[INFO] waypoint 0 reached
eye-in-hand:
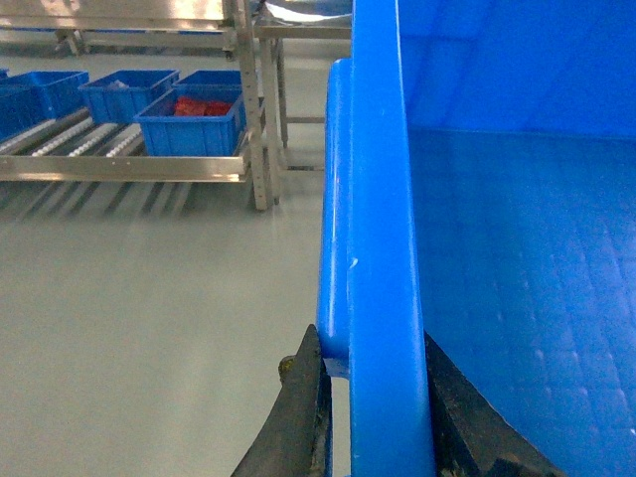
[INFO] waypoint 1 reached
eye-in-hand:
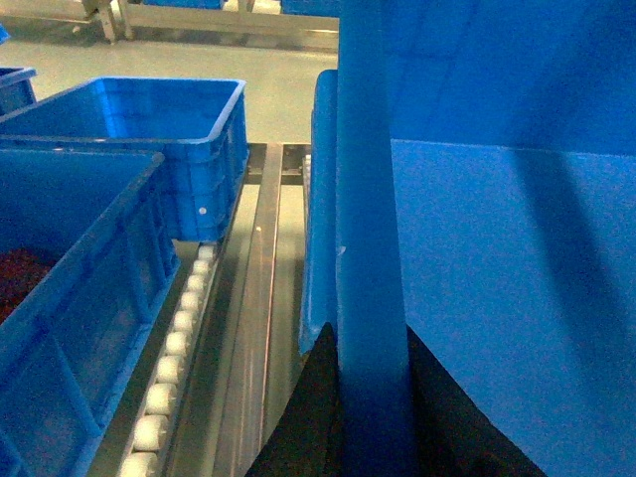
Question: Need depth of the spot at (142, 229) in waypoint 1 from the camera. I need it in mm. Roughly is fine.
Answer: 429

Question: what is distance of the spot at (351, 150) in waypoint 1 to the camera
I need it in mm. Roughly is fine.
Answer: 108

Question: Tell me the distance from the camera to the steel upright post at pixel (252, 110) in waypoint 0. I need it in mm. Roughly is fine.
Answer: 1461

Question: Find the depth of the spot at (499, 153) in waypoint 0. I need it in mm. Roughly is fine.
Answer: 303

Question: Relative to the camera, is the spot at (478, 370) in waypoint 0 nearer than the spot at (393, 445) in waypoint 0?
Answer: nope

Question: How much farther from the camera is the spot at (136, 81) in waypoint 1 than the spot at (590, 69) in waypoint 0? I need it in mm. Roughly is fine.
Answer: 588

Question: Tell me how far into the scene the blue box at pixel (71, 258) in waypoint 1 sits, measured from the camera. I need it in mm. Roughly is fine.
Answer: 296

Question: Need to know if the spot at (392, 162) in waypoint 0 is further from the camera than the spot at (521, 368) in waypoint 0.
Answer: nope

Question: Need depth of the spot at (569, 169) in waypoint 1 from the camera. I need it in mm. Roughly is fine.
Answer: 322

